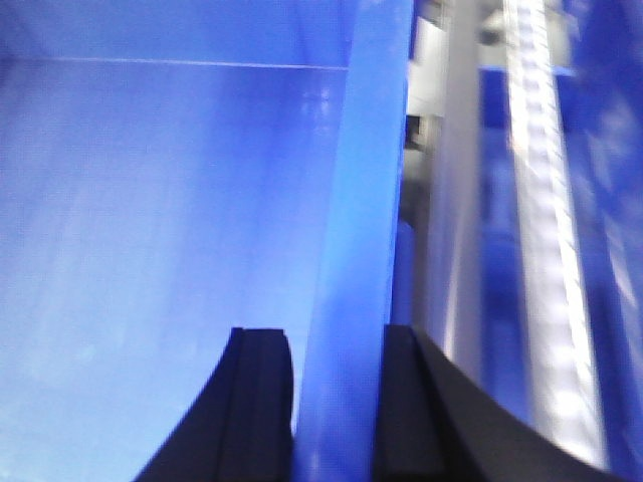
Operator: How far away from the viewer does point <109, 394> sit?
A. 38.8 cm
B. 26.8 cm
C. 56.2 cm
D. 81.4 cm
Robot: B.
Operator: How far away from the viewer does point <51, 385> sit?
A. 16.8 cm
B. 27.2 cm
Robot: B.
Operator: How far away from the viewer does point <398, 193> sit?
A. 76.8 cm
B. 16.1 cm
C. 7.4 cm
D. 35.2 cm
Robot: B.
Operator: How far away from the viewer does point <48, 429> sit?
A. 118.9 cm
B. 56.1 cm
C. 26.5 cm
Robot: C.
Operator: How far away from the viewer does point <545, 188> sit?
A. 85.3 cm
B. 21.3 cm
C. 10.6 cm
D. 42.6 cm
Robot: D.
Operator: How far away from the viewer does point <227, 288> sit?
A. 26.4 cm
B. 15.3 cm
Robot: A.
